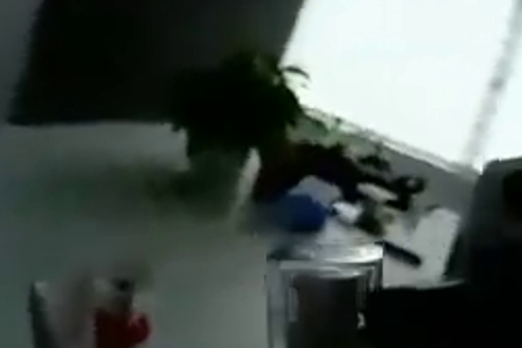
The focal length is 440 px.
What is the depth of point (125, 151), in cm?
112.8
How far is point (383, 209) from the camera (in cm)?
138.2
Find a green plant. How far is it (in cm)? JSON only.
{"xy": [236, 105], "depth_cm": 98.6}
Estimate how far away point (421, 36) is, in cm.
211.0
